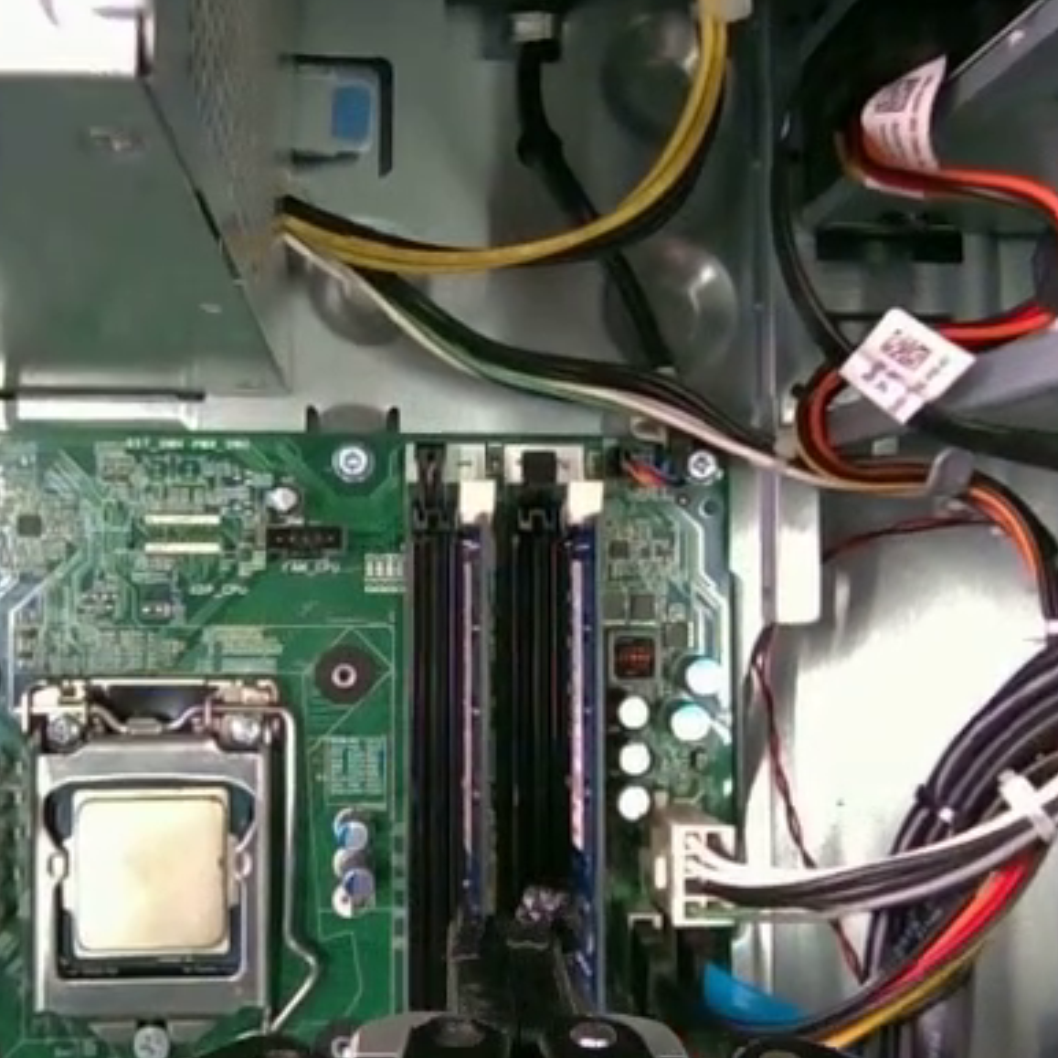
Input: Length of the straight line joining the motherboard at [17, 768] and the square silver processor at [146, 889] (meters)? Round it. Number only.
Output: 0.04
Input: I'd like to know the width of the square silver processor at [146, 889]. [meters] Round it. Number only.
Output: 0.03
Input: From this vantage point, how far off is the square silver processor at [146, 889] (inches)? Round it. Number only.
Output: 8
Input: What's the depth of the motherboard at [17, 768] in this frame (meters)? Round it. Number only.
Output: 0.22
